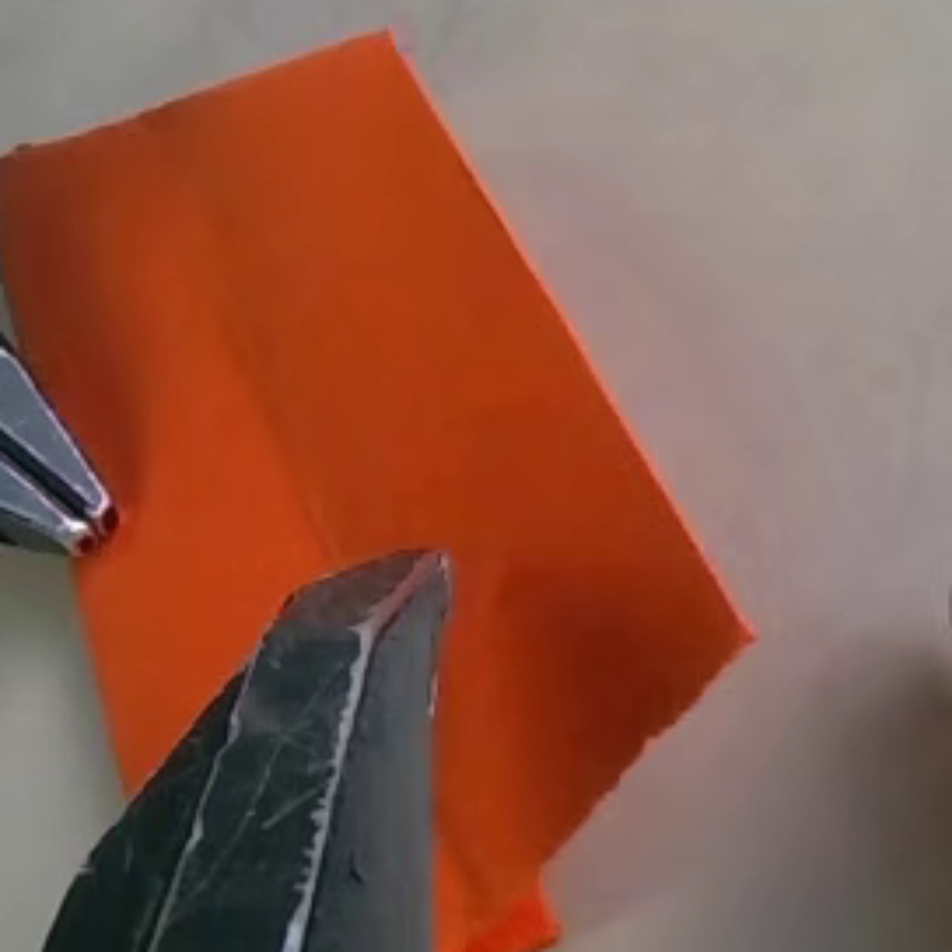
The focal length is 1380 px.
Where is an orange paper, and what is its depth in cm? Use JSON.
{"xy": [313, 365], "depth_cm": 15.0}
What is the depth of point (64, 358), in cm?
16.9
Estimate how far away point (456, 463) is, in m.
0.133
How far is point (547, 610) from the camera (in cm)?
12.2
